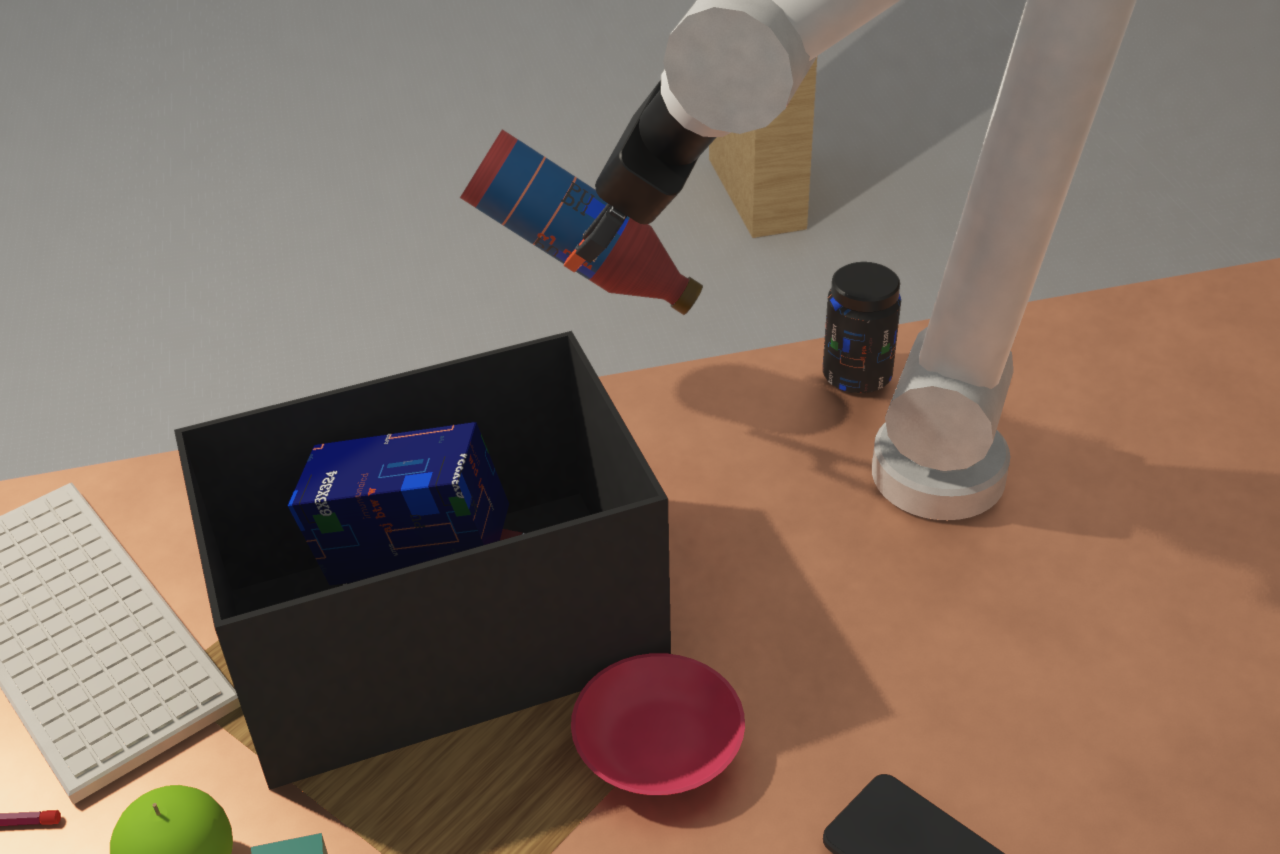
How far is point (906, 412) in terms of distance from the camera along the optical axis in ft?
3.665

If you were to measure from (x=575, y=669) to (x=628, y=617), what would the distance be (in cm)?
5.7

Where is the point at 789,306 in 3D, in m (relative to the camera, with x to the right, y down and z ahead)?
(0.310, -0.250, 2.963)

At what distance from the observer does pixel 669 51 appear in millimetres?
894

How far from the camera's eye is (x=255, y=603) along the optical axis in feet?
3.661

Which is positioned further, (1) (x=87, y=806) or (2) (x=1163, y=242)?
(2) (x=1163, y=242)

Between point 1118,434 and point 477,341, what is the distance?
5.996 ft

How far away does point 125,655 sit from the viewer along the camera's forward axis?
1061 millimetres

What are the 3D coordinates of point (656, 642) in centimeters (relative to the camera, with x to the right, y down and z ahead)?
(1.2, 15.7, 104.3)

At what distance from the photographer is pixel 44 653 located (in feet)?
3.494

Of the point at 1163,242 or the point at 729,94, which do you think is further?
the point at 1163,242

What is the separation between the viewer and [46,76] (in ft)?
12.563

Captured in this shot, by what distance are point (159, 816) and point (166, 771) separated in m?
0.114

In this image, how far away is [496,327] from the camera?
2.935m

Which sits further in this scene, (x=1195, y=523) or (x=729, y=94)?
(x=1195, y=523)

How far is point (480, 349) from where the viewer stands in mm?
2881

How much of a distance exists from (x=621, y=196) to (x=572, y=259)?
0.116 meters
